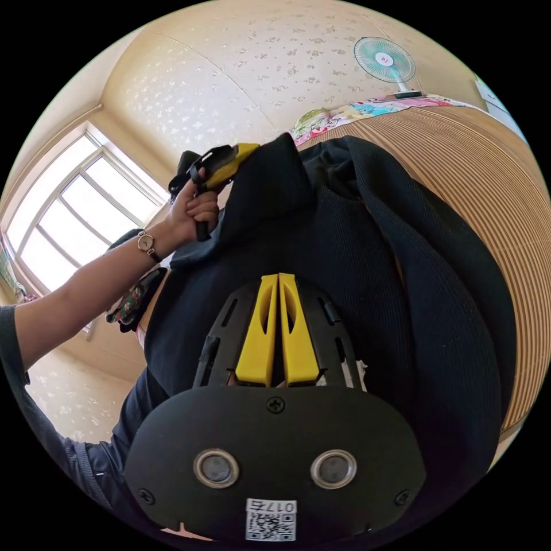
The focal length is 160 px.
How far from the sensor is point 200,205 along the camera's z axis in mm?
216

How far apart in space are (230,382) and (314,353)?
0.038m

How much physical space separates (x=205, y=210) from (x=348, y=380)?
262 millimetres

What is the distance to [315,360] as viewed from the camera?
0.064 metres

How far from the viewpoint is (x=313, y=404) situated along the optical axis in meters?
0.044

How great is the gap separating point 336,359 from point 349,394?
19mm

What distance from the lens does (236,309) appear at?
88 mm

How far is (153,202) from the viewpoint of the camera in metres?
1.616

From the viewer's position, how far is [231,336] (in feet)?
0.242

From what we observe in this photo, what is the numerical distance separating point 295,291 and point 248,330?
0.040 m

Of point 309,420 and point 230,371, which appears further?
point 230,371

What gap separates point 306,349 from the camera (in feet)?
0.226

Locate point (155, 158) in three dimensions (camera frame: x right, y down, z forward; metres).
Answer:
(-1.524, -1.555, 1.326)

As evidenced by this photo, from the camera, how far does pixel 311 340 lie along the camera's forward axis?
0.073m

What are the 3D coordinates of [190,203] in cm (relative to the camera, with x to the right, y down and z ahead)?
(-13.2, -12.0, 21.1)

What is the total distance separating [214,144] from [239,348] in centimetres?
187.9

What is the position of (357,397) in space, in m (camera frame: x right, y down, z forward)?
(0.029, 0.041, 0.044)

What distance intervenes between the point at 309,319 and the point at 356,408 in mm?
49

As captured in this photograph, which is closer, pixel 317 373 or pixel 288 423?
pixel 288 423

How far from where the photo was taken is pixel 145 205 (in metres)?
1.544
